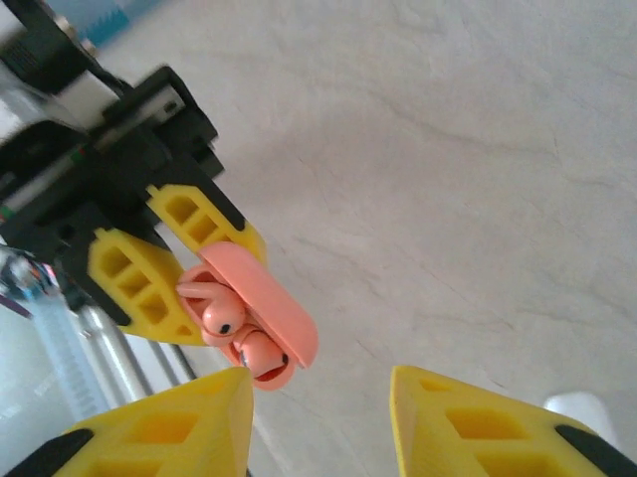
(1) Estimate how far from the lens the case seen at (284, 318) is. Reply in plain English.
Solution: From the lens, the case seen at (284, 318) is about 0.14 metres away.
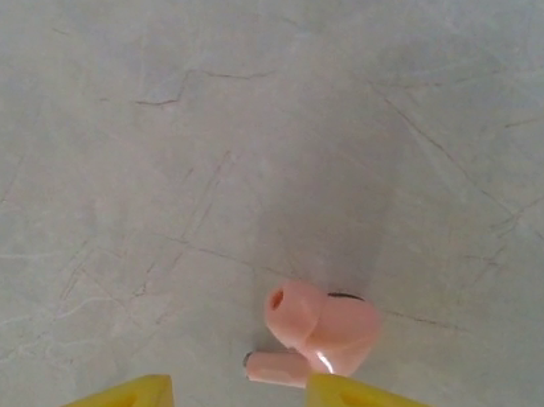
(2) Estimate how far from the lens the bench seen at (78, 85) is. Reply in plain English.
Solution: From the lens, the bench seen at (78, 85) is about 0.12 metres away.
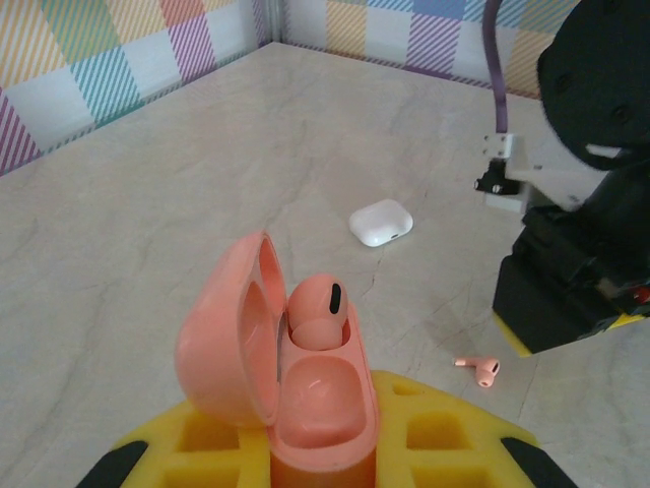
(3) Estimate how far from the lens the rounded case seen at (229, 351) is. Reply in plain English.
Solution: From the lens, the rounded case seen at (229, 351) is about 0.06 metres away.
